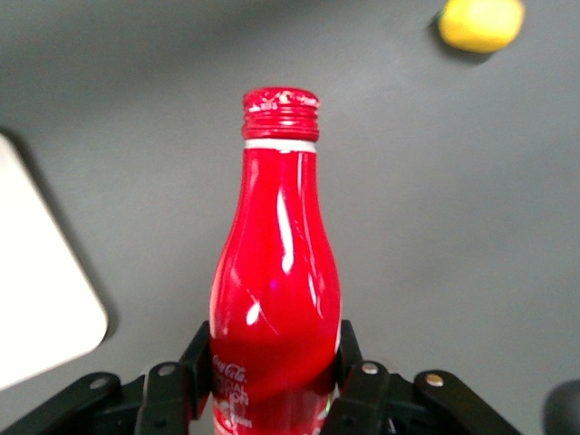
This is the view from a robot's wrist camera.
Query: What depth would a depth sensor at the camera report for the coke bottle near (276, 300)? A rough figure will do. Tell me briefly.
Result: Roughly 0.12 m.
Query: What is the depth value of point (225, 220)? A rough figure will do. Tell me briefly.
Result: 0.40 m or so.
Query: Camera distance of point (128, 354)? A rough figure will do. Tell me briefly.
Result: 0.41 m.
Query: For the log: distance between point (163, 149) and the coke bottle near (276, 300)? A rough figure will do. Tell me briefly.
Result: Somewhere around 0.31 m.
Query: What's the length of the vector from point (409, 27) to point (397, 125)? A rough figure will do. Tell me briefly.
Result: Close to 0.11 m.
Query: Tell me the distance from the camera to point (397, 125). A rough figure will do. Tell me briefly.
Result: Around 0.40 m.
